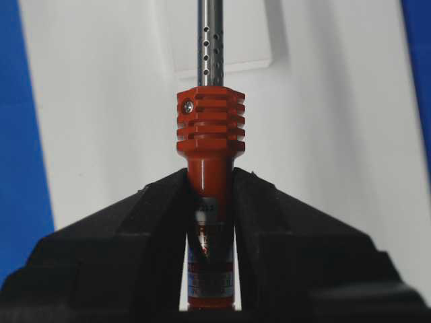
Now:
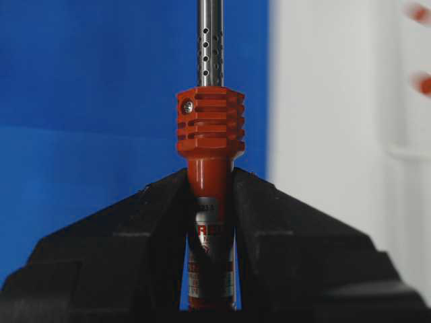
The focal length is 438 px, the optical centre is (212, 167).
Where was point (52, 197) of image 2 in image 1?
out of view
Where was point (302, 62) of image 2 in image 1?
out of view
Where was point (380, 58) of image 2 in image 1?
out of view
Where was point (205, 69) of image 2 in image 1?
moved
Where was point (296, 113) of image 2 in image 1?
[63, 49]
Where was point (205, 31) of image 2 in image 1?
moved
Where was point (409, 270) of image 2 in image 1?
hidden
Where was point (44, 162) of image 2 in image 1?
out of view
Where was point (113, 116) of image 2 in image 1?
out of view
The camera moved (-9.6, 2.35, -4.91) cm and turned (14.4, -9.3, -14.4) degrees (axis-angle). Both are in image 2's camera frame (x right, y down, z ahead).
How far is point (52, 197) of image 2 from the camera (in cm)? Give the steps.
In image 1: out of view, so can't triangulate
Estimated depth: about 32.7 cm
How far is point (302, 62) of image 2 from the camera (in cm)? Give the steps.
In image 1: out of view, so can't triangulate
Estimated depth: about 34.4 cm
